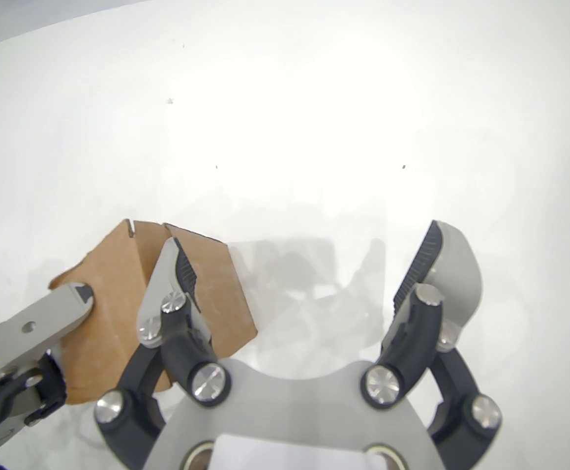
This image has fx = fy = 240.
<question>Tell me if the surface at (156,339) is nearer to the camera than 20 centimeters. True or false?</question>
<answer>True</answer>
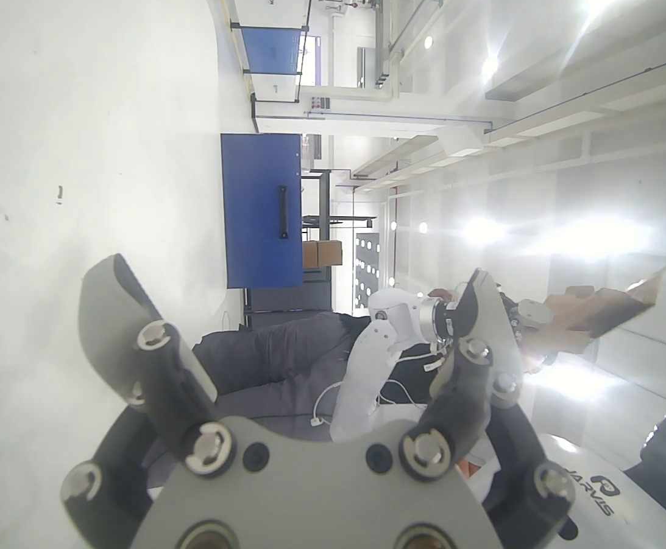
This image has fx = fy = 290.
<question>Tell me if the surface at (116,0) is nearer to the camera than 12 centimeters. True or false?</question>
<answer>False</answer>
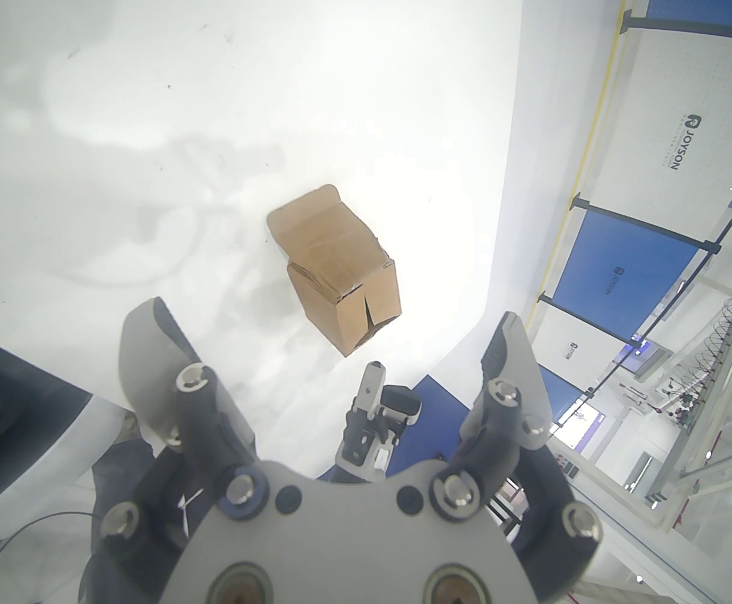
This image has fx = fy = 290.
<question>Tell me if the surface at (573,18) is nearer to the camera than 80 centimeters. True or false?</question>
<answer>False</answer>
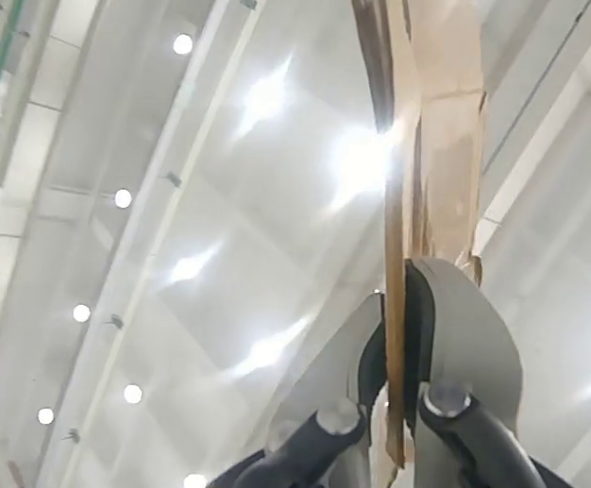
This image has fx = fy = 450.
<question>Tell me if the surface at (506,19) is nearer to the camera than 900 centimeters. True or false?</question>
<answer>True</answer>
